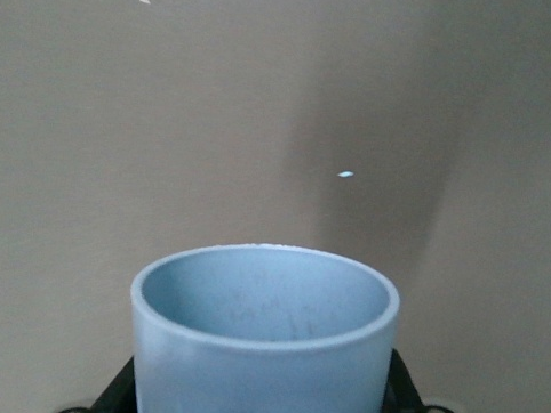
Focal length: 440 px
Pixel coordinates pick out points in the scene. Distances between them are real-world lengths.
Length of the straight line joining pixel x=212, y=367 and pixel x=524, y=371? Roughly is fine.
12 inches.
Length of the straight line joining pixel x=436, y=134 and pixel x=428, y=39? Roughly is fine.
2 inches.
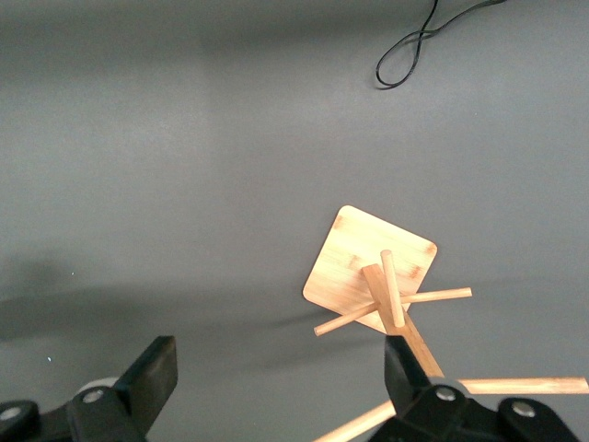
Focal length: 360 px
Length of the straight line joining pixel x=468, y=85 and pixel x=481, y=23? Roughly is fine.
3 inches.
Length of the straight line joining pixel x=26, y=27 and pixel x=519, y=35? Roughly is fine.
28 inches.
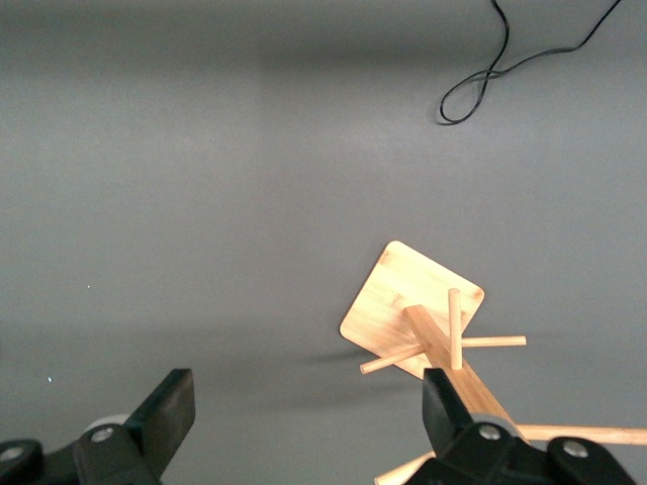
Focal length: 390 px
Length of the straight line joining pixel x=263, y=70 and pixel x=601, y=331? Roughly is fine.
25 inches.
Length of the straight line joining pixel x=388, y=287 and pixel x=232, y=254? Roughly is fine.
9 inches.
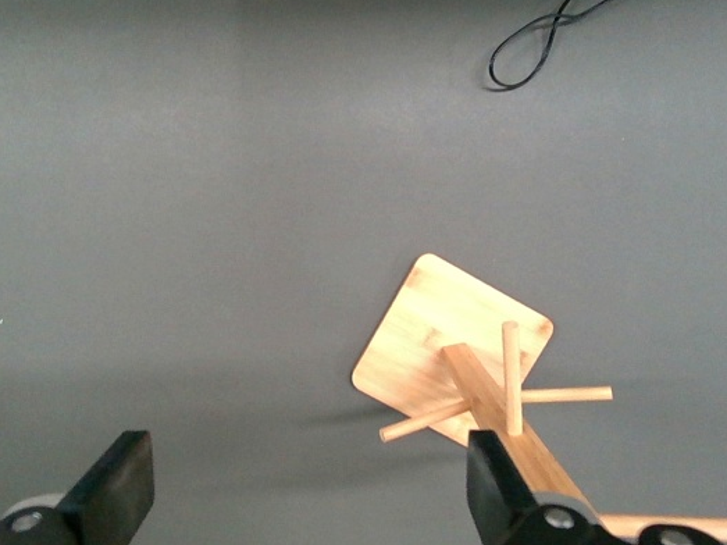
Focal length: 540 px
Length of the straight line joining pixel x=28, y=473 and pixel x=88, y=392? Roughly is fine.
5 inches.
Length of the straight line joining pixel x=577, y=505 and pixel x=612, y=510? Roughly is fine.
17 inches.
